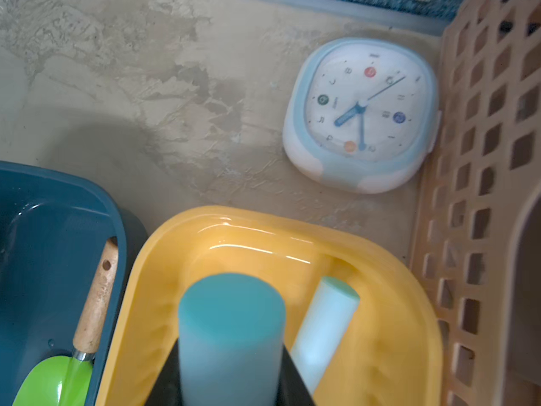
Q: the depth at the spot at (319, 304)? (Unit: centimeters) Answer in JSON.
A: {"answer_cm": 18.5}
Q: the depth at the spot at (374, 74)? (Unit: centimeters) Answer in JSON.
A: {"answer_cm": 21.7}
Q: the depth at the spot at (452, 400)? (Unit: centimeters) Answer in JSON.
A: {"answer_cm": 14.9}
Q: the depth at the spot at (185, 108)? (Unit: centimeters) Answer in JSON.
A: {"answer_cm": 24.9}
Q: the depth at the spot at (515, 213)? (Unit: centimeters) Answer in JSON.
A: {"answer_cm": 13.5}
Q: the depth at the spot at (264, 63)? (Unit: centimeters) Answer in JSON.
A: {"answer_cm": 25.5}
